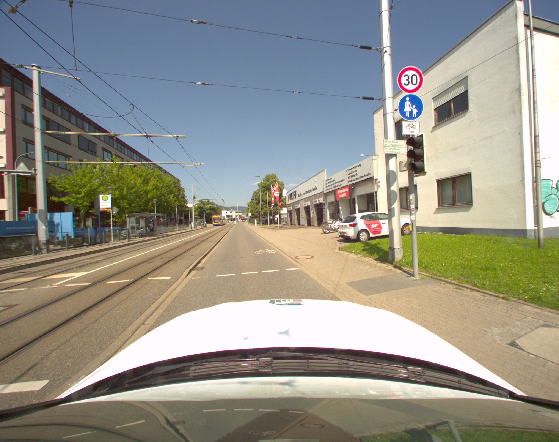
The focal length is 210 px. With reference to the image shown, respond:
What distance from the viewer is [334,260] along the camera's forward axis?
281 inches

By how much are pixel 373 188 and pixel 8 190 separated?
34.9 metres

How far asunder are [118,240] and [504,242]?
23.8 meters

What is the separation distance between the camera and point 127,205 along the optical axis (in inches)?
1042

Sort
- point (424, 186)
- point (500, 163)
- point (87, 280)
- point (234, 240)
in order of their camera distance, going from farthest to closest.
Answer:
point (234, 240), point (424, 186), point (500, 163), point (87, 280)

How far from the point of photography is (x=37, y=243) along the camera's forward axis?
419 inches

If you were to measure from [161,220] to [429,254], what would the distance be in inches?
2228

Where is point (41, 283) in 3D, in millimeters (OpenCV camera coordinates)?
(-6346, 1645, 5488)

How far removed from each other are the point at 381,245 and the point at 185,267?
7029mm

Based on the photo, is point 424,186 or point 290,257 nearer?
point 290,257

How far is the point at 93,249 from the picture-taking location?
1134 centimetres

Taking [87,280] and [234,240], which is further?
[234,240]

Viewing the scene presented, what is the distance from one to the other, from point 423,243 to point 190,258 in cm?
883

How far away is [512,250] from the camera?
5503 mm

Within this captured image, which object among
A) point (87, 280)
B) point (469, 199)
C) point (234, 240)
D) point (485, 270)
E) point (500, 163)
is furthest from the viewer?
point (234, 240)

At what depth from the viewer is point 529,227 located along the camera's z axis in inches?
301

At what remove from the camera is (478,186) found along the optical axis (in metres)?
9.07

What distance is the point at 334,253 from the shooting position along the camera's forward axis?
8.42 m

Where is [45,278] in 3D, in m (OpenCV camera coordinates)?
(-7.00, 1.69, 6.15)

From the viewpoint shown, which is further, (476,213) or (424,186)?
(424,186)

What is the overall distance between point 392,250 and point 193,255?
789cm

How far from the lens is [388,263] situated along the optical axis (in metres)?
6.04

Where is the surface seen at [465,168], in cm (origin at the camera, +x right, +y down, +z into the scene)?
(829, -232, 954)
